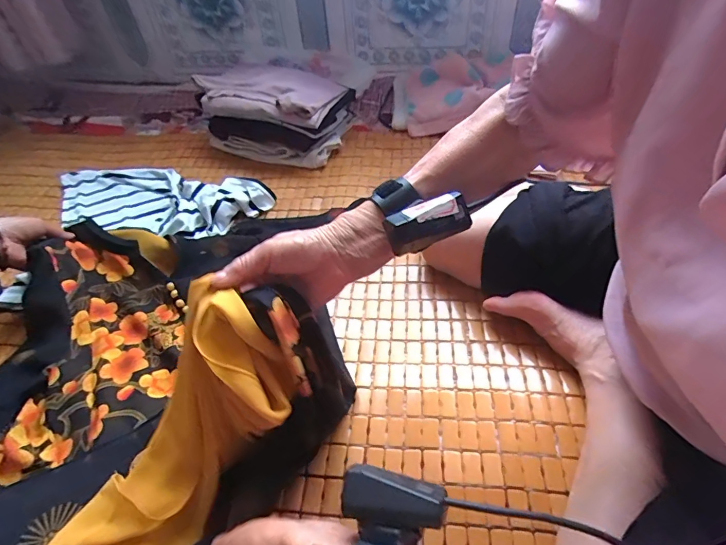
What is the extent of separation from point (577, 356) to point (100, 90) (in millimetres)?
1425

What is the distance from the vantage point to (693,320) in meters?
0.210

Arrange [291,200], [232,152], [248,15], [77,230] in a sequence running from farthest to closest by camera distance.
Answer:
1. [248,15]
2. [232,152]
3. [291,200]
4. [77,230]

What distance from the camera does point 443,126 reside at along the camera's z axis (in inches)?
34.70

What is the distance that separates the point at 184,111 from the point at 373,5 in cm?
54.2

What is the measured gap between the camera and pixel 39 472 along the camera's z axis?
44.8 cm

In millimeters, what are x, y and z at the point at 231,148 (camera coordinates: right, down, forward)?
(-283, -267, 890)

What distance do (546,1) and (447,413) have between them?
0.401m

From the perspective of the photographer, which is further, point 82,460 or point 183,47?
point 183,47

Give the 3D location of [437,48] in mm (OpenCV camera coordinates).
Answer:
(179, -537, 991)

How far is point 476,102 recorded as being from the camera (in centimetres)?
85.4

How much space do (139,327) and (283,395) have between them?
339 mm

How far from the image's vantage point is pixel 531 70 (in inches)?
12.81

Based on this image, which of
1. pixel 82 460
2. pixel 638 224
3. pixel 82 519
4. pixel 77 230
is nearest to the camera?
pixel 638 224

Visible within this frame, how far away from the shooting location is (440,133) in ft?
2.919

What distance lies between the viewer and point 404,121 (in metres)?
0.911

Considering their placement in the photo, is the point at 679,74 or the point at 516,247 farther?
the point at 516,247

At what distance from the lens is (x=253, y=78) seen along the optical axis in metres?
0.877

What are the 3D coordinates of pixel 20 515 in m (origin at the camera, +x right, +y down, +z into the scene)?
(-0.348, 0.247, 0.420)

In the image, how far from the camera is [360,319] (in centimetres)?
57.9

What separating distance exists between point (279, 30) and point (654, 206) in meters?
0.981

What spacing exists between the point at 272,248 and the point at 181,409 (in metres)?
0.176

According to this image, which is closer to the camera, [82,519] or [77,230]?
[82,519]
